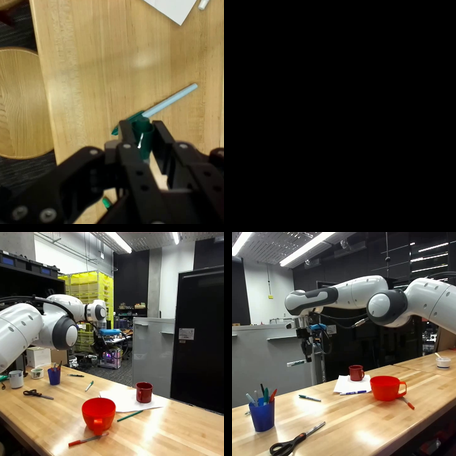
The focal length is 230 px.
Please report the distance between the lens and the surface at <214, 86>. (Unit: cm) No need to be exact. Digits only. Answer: 35
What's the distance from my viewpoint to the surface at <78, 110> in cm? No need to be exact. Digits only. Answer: 34
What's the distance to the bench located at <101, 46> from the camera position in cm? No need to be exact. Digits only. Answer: 32
